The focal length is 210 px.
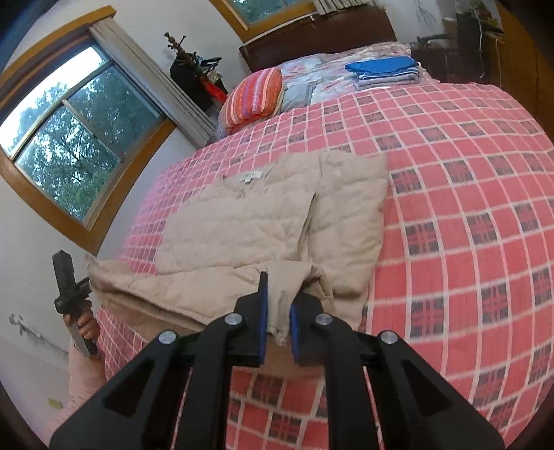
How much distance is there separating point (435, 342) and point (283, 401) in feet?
0.61

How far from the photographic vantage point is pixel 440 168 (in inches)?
9.59

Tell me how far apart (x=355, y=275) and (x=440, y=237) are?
0.403 ft

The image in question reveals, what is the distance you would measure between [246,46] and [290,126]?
2.34 m

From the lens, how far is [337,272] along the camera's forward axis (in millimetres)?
231

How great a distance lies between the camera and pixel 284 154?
426 mm

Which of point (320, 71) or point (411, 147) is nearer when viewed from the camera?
point (411, 147)

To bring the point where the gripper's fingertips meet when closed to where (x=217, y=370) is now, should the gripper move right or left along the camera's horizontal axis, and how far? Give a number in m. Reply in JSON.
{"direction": "left", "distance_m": 0.020}

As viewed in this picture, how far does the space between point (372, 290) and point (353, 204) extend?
115 millimetres

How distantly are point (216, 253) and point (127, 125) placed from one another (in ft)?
6.30

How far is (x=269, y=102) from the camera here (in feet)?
4.02

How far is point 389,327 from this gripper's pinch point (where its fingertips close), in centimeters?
15.4

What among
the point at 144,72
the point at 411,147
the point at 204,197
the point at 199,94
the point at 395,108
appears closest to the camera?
the point at 411,147

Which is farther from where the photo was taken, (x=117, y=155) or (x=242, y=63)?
(x=242, y=63)

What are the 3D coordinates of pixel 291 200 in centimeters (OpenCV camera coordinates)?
(2.2, -4.4, 34.7)

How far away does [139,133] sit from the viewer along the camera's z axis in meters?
1.53

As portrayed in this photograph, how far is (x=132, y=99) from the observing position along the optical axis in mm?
1431

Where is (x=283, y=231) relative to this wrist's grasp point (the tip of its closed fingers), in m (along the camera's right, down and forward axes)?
(0.007, -0.029, 0.191)

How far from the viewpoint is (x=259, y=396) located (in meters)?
0.20

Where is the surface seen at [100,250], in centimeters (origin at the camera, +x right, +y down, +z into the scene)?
(-130.1, 17.4, 114.7)

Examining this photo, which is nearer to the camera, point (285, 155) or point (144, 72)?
point (285, 155)

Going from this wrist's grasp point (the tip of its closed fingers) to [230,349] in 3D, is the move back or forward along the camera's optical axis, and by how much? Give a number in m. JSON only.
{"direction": "back", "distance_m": 0.063}

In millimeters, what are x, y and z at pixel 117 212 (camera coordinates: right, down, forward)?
(-1241, -116, 1289)

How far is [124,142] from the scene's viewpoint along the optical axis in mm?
1405

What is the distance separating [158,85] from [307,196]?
6.725 ft

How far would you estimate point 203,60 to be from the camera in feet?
5.27

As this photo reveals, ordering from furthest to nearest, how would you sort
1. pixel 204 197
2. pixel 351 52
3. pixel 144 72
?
pixel 351 52 > pixel 144 72 > pixel 204 197
